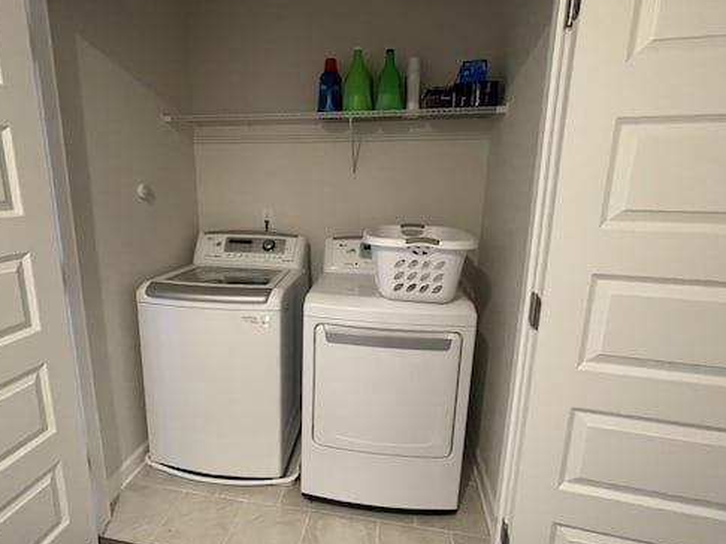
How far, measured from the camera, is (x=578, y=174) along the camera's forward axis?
952 mm

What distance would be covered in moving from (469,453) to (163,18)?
8.84ft

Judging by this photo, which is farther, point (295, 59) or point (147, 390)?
point (295, 59)

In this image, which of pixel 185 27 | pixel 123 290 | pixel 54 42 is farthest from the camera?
pixel 185 27

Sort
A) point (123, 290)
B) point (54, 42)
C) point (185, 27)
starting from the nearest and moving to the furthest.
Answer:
point (54, 42), point (123, 290), point (185, 27)

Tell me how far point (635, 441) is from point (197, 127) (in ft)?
7.51

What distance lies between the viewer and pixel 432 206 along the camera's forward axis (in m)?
2.12

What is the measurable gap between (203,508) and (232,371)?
2.03ft

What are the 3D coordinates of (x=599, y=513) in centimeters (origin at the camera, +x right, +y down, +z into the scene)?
(63, 65, 113)

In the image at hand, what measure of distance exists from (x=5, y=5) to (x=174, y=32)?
1.11 meters

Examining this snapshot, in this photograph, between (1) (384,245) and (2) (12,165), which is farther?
(1) (384,245)

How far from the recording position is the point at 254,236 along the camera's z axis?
199cm

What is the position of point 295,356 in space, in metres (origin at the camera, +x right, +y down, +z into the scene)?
(-0.34, 0.41, 1.84)

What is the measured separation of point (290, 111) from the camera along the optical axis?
2062mm

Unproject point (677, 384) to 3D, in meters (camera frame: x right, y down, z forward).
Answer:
(0.74, 0.27, 1.01)

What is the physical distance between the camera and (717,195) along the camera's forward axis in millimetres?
917

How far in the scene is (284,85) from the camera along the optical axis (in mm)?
2047

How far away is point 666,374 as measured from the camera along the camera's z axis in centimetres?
102

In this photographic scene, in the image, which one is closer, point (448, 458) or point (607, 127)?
point (607, 127)

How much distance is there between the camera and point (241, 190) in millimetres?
2160

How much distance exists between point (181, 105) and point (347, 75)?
0.91 m

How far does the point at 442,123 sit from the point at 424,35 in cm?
45

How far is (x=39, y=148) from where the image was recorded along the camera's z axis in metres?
1.03
